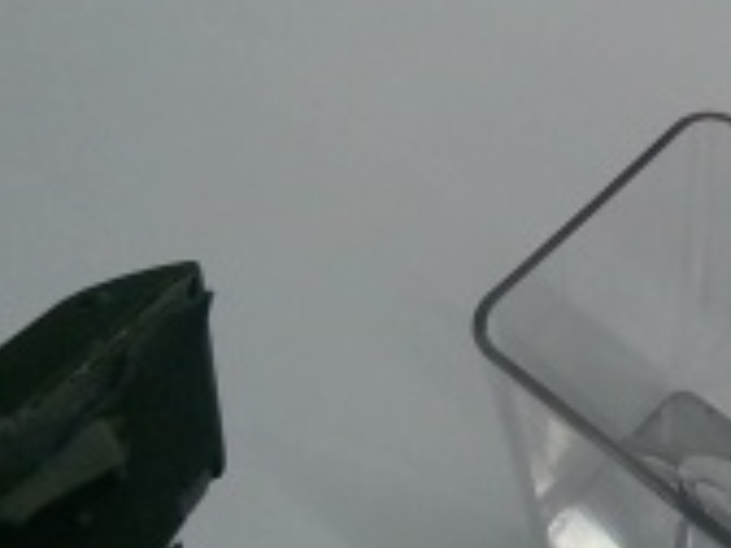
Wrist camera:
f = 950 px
[INFO] estimated depth of pixel column 402, row 476 (centimetres): 24
[INFO] camera-to-pixel column 306, row 215 distance (centimetres): 30
[INFO] depth reading for pixel column 54, row 84 (centimetres): 36
